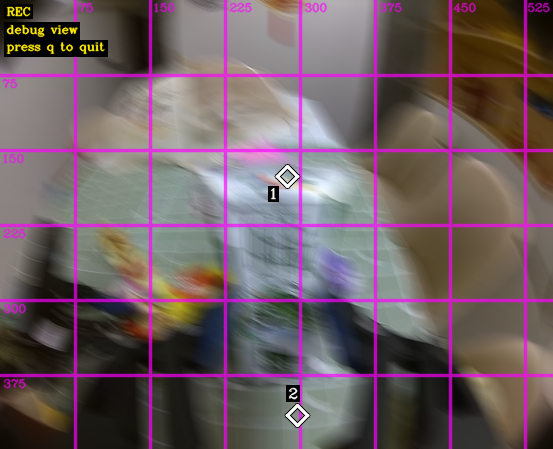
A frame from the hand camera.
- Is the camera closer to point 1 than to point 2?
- Yes.
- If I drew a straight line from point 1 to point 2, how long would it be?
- That's roughly 23.3 centimeters.
